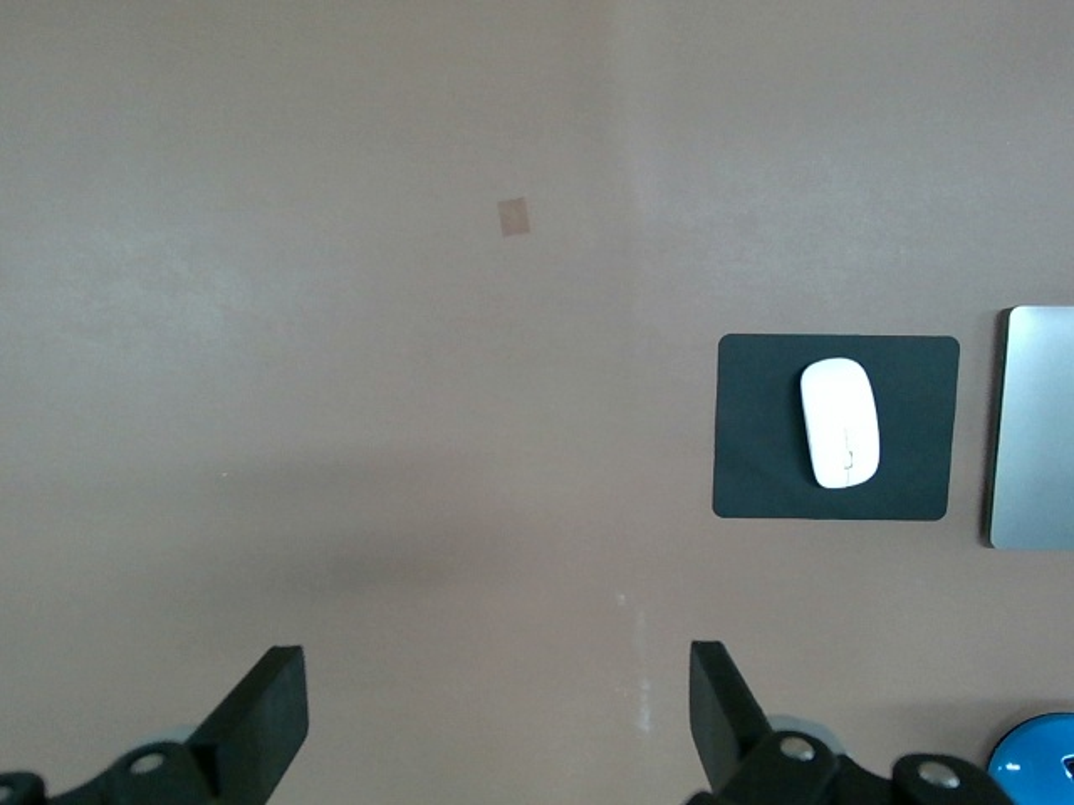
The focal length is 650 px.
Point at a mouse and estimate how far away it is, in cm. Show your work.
Pixel: (841, 425)
Edges: (832, 359), (850, 487)
Size in pixels = sqrt((850 - 832)^2 + (487 - 359)^2) = 129 px
Actual size: about 11.1 cm
Distance from the camera = focal length * actual size / size in pixels = 650 * 11.1 / 129 = 55.9 cm
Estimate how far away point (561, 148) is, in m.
0.547
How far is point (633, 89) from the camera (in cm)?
54.0
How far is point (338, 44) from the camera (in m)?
0.541
